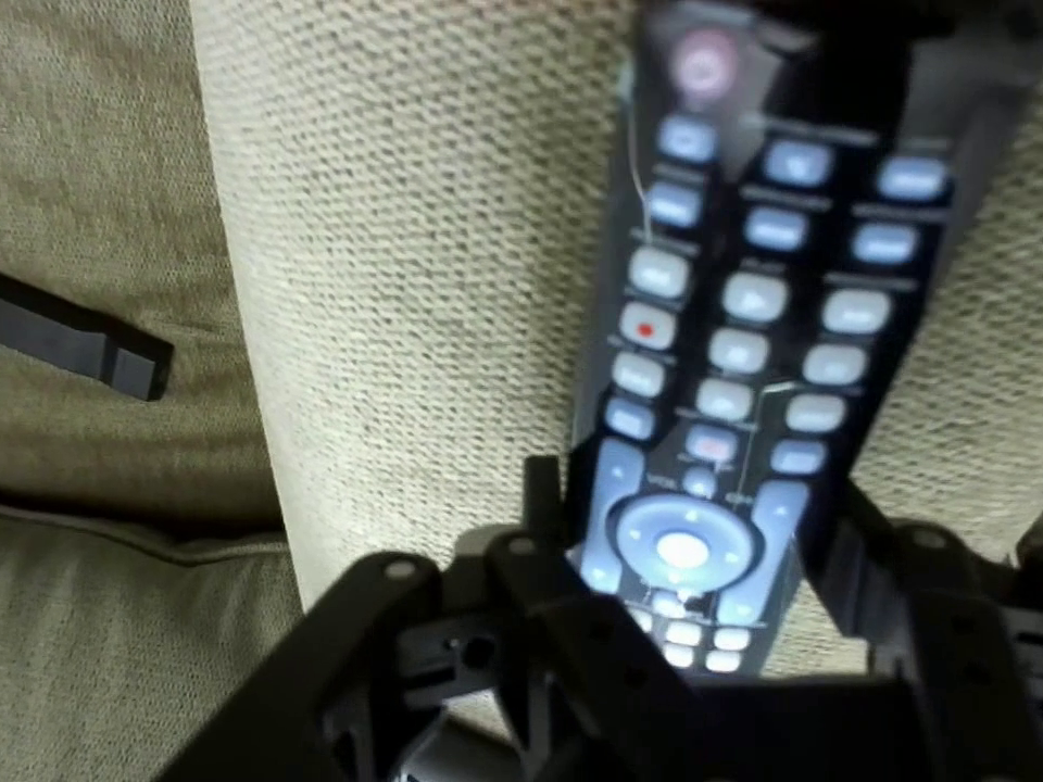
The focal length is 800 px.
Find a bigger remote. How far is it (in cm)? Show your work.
Location: (737, 350)
Endpoints: (606, 212), (905, 352)
Apparent size = √((905 - 606)² + (352 - 212)²) = 330 px
True size ≈ 4.9 cm
Depth = focal length × true size / apparent size = 800 × 4.9 / 330 = 11.9 cm
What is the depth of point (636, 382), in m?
0.130
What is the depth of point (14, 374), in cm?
53.2
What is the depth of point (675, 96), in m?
0.103
